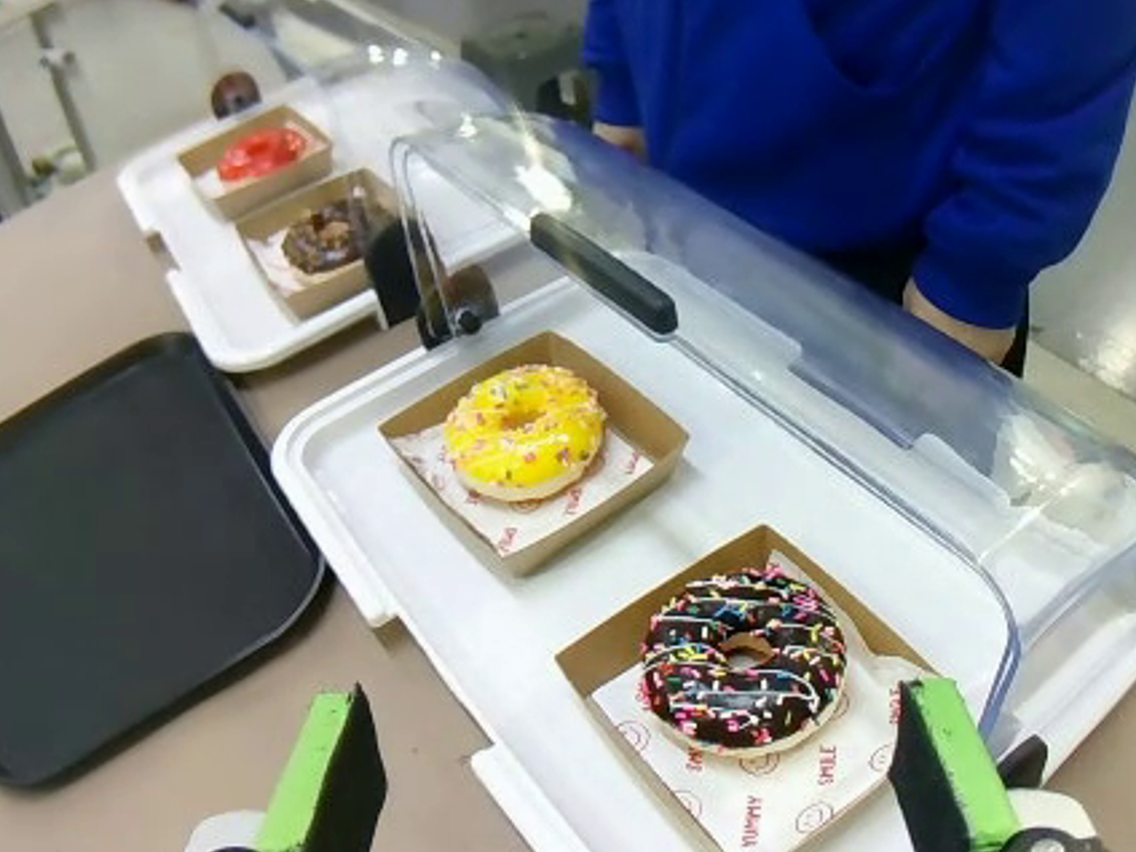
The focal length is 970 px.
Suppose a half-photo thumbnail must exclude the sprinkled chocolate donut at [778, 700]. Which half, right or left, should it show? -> left
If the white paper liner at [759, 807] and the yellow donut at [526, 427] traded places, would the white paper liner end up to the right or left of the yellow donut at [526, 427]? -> left
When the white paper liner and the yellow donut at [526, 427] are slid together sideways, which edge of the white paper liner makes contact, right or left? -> left
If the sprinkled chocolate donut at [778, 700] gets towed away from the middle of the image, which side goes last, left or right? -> left
